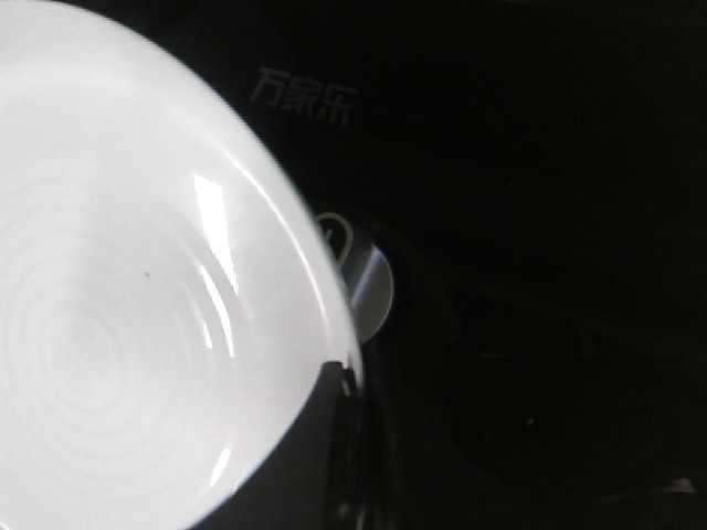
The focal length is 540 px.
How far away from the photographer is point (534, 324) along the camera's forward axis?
176 mm

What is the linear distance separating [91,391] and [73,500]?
0.033 meters

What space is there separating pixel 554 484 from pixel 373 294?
0.261 ft

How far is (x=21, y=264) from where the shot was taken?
0.156 metres

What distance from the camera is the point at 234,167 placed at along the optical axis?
14.4 cm

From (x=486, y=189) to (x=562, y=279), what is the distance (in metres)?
0.039

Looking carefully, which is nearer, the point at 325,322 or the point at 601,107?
the point at 325,322

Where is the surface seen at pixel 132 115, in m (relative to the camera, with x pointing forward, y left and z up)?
(0.145, 0.058, 0.036)

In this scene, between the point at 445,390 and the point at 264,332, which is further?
the point at 445,390

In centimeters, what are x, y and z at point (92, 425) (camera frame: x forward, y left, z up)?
(15.5, 7.3, -4.9)

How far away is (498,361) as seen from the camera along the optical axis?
0.178 meters

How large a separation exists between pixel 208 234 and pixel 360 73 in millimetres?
96

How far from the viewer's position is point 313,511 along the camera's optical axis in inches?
2.63

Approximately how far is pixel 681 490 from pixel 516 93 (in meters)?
0.133

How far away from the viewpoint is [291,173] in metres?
0.209

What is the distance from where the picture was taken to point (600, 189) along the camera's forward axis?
0.176m

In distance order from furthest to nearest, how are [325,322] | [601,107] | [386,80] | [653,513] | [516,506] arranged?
[386,80] > [601,107] > [653,513] > [325,322] > [516,506]

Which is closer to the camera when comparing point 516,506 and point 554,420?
point 516,506

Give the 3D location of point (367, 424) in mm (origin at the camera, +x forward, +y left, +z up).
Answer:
(95, -3, -30)

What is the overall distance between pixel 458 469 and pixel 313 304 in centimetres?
7.0

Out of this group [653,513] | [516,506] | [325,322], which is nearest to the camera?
[516,506]

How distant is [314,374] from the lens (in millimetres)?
137

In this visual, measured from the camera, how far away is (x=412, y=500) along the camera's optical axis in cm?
6.6
